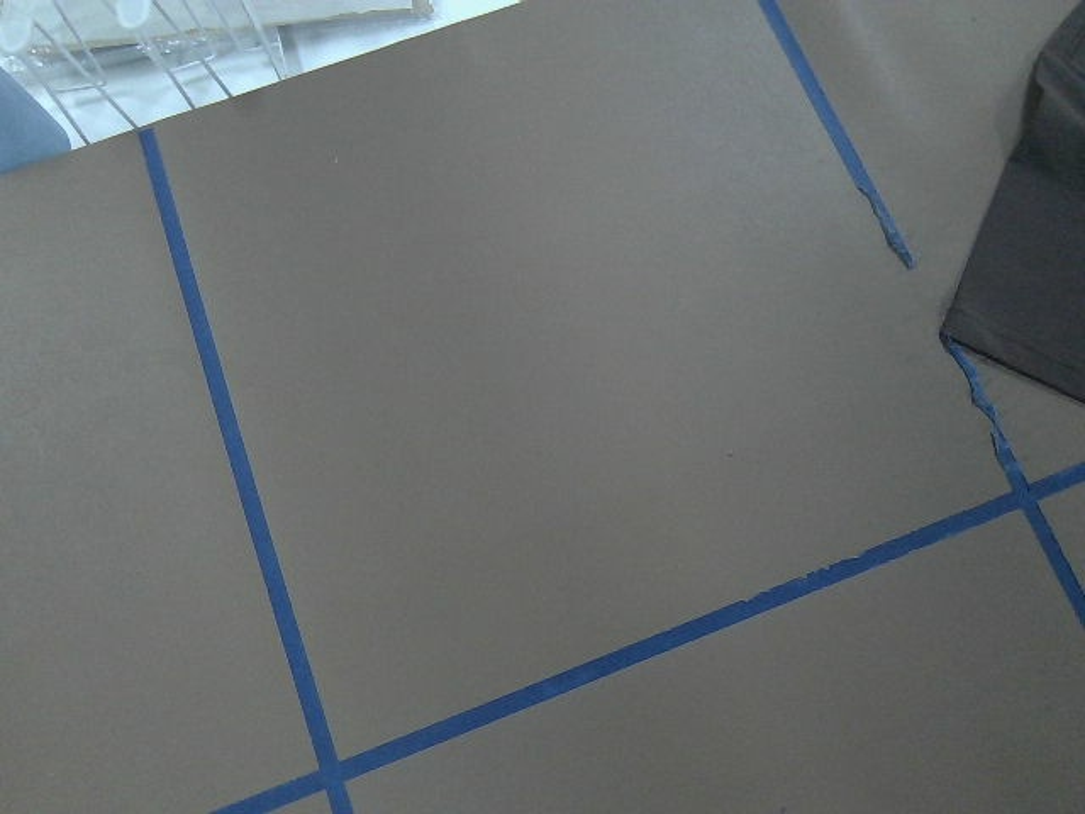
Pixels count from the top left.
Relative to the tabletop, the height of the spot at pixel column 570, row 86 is 0.0 cm.
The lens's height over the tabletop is 43.9 cm.
